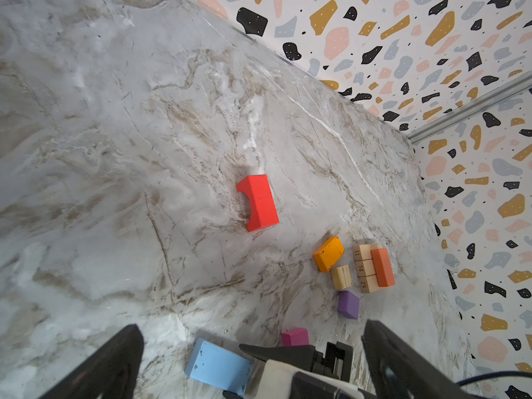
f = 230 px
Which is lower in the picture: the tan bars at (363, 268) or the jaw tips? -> the jaw tips
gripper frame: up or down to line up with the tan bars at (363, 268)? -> down
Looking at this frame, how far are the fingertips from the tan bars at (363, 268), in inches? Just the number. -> 13.7
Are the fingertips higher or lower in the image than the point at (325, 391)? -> higher
